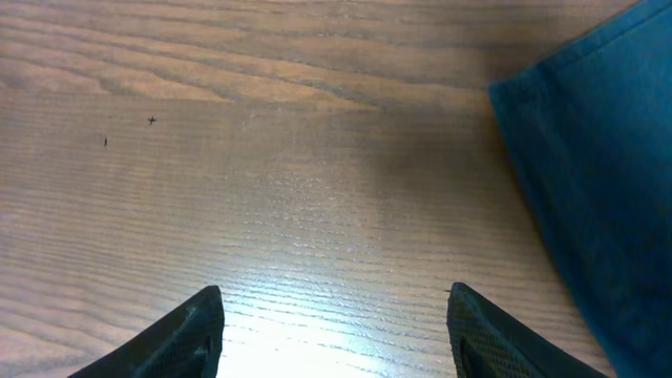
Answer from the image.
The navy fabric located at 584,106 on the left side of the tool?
No.
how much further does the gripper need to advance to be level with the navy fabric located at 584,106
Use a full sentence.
The approach-axis offset between the TCP and the navy fabric located at 584,106 is 13.7 centimetres.
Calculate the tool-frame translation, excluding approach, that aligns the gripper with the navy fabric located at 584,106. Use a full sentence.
The alignment correction needed for the navy fabric located at 584,106 in the gripper's frame is 15.3 centimetres to the right and 3.1 centimetres up.
